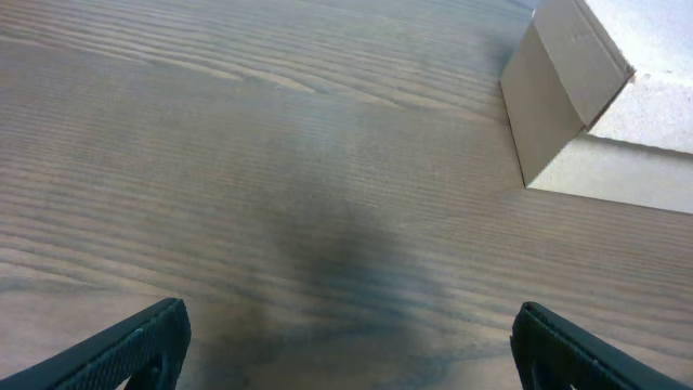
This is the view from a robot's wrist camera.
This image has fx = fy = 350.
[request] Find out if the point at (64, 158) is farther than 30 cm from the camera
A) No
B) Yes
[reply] A
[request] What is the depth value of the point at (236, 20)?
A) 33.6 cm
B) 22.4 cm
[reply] A
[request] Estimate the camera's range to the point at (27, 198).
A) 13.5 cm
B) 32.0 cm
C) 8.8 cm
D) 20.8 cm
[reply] D
